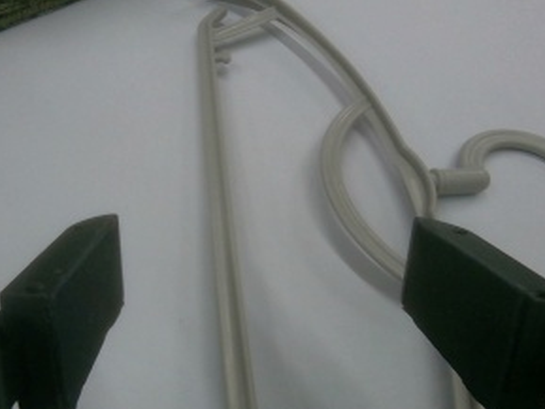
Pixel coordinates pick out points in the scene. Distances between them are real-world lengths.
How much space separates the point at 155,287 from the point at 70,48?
199 millimetres

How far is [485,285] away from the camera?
0.080 meters

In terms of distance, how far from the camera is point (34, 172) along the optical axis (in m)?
0.208

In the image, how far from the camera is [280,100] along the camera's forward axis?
24.8 centimetres

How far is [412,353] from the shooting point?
0.540 ft

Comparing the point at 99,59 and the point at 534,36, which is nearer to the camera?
the point at 99,59

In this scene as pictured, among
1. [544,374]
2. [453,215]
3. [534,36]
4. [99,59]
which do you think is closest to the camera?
[544,374]

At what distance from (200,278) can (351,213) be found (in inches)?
2.91

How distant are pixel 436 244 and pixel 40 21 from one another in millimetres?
324

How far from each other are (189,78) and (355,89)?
0.102m

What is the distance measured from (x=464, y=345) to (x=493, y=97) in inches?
8.44

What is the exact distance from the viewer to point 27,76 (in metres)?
0.255

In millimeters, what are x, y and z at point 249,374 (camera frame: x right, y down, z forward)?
(-9, 64, 153)

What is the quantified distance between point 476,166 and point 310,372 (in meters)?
0.129

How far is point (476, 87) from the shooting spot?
261 millimetres

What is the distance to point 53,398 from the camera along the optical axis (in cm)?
6.5

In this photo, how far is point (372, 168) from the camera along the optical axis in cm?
21.9

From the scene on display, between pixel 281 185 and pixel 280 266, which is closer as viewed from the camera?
pixel 280 266

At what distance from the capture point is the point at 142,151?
0.220 metres

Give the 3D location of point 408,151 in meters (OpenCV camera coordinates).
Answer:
(0.066, -0.026, 0.210)

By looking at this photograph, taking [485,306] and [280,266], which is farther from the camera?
[280,266]

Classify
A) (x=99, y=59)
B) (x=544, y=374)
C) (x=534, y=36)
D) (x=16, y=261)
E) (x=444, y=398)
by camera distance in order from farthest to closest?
(x=534, y=36), (x=99, y=59), (x=16, y=261), (x=444, y=398), (x=544, y=374)

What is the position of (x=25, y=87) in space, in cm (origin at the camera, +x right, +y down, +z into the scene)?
(-15.9, -7.6, 24.8)
